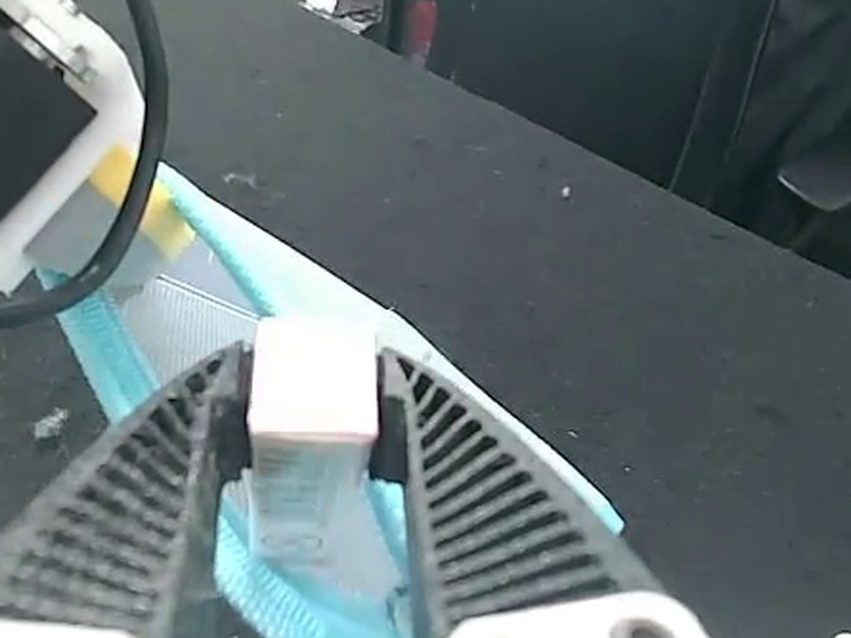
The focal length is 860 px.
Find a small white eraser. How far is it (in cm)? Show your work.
Location: (312, 405)
Opposite edges: (251, 441), (373, 441)
Apparent size = 373 - 251 = 122 px
True size: about 1.7 cm
Depth = focal length * true size / apparent size = 860 * 1.7 / 122 = 12.0 cm
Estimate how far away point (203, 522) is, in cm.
9.9
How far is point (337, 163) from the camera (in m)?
0.460
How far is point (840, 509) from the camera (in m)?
0.322
